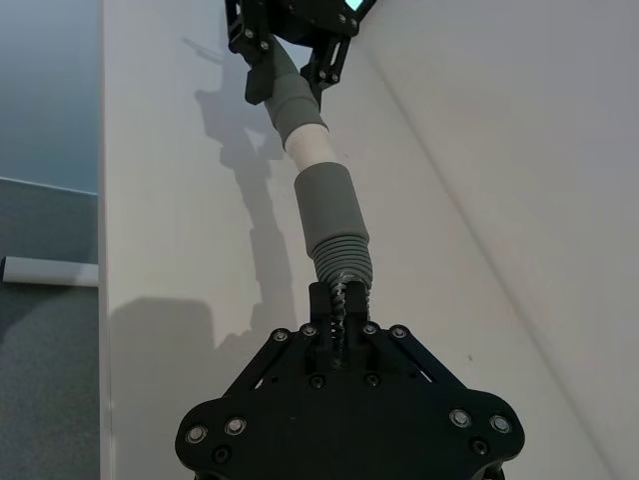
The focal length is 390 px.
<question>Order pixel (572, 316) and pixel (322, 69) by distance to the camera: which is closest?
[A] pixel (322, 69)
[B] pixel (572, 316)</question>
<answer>A</answer>
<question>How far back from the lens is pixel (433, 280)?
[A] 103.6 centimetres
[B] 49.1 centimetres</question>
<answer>B</answer>
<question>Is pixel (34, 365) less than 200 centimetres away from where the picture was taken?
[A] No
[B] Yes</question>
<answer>B</answer>
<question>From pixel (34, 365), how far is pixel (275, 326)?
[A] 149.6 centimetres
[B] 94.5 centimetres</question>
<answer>B</answer>
